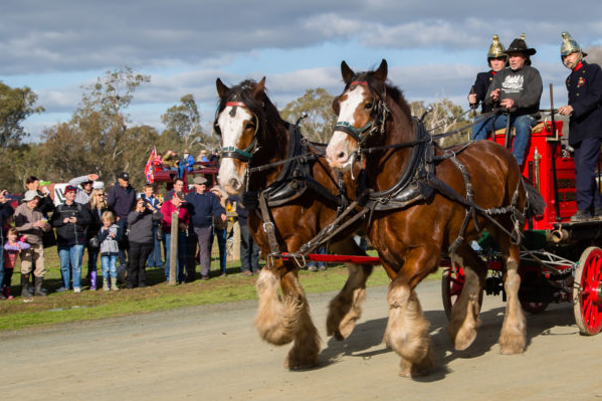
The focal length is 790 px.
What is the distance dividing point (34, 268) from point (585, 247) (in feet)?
31.7

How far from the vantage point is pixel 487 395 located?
20.3 feet

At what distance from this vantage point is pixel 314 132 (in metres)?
54.8

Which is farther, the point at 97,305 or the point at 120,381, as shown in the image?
the point at 97,305

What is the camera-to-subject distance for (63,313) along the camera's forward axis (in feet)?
40.2

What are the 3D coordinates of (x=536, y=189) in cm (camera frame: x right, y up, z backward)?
(264, 12, -878)

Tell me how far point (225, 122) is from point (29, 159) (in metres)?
59.9

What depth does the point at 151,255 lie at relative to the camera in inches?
764

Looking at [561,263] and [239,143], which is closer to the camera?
[239,143]

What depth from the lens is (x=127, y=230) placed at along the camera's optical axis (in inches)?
610

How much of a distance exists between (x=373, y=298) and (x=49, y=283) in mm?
6973

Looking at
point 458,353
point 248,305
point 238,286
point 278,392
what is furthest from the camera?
point 238,286

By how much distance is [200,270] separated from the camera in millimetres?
17927

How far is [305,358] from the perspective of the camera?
7.43 metres

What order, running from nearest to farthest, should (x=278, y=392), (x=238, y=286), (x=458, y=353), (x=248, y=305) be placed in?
(x=278, y=392) → (x=458, y=353) → (x=248, y=305) → (x=238, y=286)

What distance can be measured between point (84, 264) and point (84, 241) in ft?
17.7

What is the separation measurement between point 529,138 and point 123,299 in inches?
309

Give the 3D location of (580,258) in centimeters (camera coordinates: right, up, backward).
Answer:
(310, -65, -866)

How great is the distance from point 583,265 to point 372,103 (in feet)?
10.6

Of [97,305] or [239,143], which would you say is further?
[97,305]

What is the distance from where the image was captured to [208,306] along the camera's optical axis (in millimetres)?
12644

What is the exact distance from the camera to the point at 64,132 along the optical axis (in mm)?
51776

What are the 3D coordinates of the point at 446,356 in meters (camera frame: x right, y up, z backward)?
(1.45, -1.55, -7.84)
